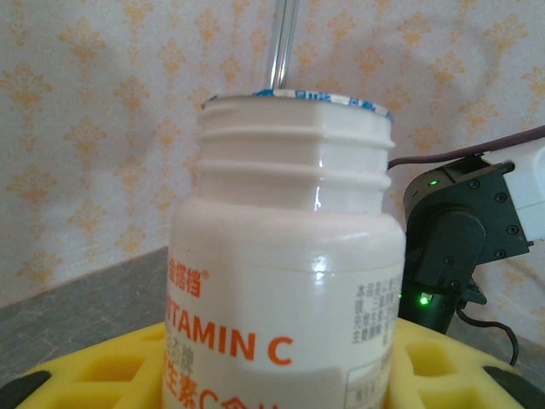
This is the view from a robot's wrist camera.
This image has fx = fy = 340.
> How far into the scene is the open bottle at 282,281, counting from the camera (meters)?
0.05 meters.
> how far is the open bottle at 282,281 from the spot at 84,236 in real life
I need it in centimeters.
55 centimeters.
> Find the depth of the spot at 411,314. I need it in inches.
10 inches.
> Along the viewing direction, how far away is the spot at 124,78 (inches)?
19 inches.
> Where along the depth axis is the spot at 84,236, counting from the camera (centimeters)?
52 centimeters.
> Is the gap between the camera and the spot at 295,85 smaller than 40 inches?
Yes.
